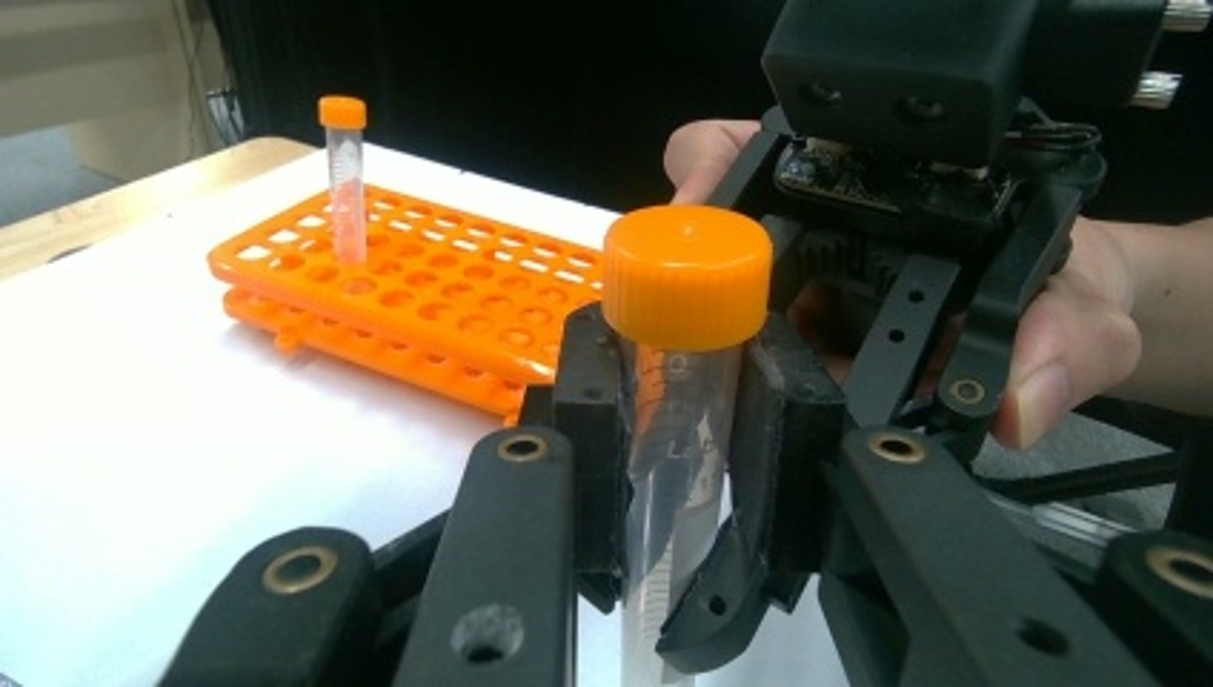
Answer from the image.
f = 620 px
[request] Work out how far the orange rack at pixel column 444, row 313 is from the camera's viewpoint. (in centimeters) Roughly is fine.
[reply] Around 31 cm.
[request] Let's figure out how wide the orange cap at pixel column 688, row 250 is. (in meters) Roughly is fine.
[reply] 0.02 m or so.
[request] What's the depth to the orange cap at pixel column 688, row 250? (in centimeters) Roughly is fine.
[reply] Looks like 8 cm.
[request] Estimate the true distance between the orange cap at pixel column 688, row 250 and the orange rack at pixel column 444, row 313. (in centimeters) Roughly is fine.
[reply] My estimate is 25 cm.
